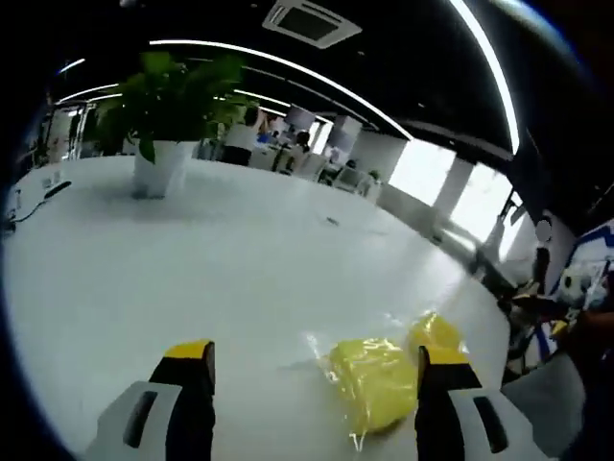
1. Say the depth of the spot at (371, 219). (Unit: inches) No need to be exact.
Close to 33in.
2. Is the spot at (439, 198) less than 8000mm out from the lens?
yes
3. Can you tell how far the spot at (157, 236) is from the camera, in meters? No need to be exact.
0.24m from the camera.
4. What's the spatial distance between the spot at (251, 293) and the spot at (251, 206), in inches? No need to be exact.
That's roughly 12in.
